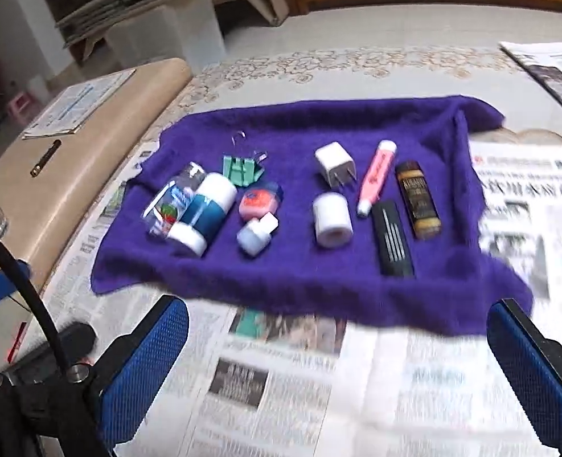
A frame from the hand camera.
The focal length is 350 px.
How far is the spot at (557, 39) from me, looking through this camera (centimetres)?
I'd estimate 107.5 centimetres.

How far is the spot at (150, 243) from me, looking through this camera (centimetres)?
I'd estimate 33.4 centimetres.

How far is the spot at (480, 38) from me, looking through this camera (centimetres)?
I'd estimate 120.6 centimetres.

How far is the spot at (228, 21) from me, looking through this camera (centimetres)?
I'd estimate 203.7 centimetres.

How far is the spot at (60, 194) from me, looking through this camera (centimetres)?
I'd estimate 40.6 centimetres.

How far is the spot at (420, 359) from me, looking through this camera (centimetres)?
I'd estimate 20.6 centimetres.

